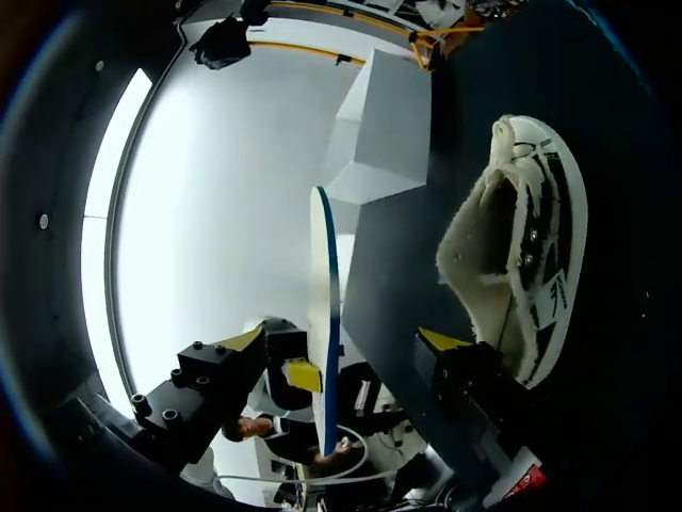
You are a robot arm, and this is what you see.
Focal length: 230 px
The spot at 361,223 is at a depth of 27.4in.
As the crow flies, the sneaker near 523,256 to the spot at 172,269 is 68.2in.
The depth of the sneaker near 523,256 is 3.9in.
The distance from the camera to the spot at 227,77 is 50.4in.
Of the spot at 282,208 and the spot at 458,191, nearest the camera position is the spot at 458,191.
